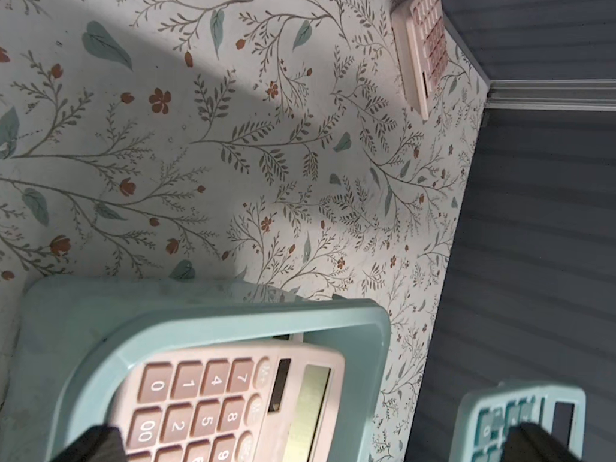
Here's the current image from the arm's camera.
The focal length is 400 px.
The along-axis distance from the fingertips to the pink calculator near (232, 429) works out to 0.089 m.
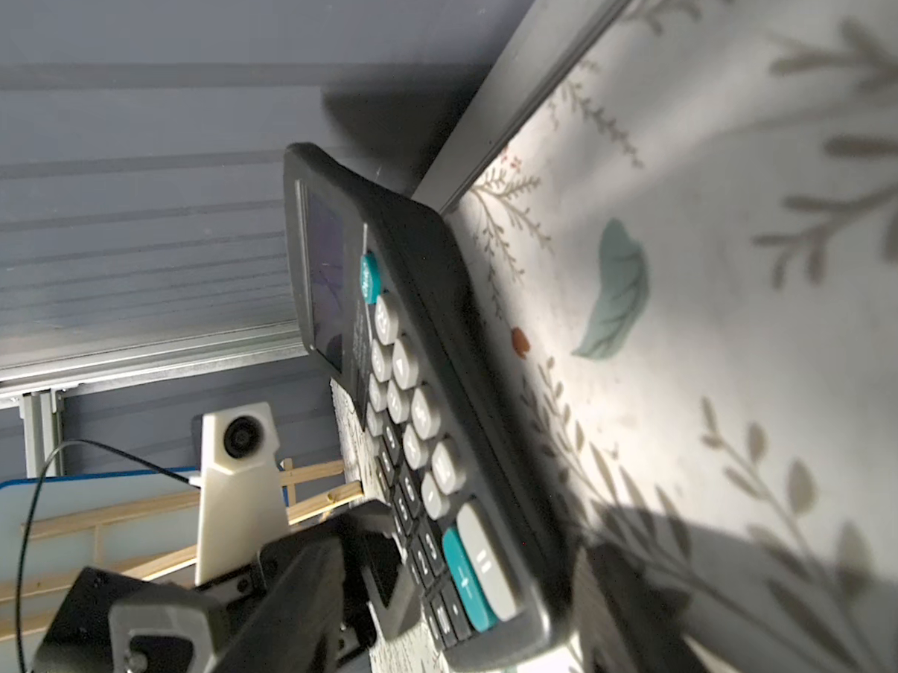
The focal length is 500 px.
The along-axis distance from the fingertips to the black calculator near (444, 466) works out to 0.019 m.
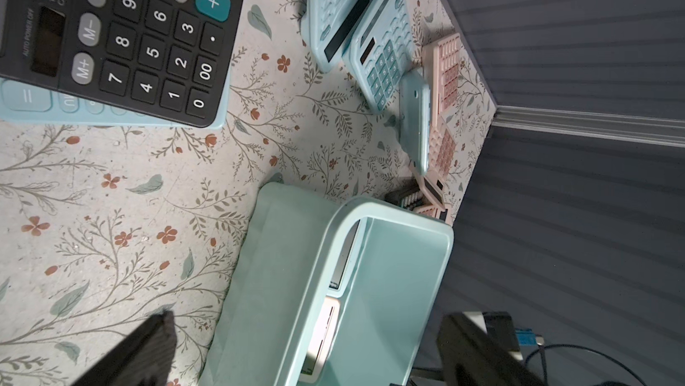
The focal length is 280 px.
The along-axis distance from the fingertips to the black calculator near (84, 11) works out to 0.120 m.
